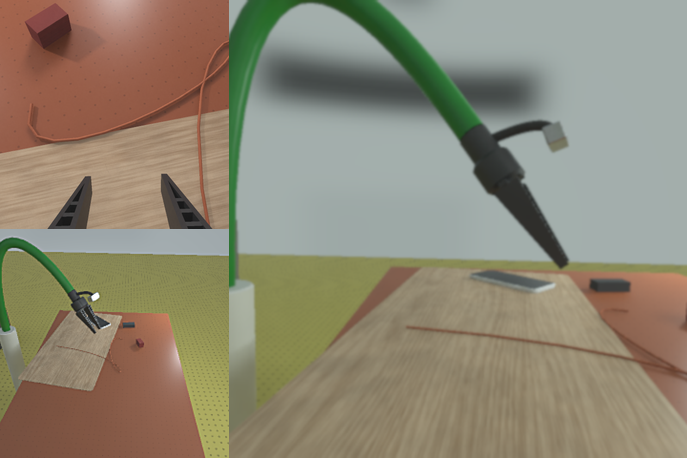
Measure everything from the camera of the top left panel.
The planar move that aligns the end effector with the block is 8.3 centimetres left and 10.5 centimetres up.
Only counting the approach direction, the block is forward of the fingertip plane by 14.8 centimetres.
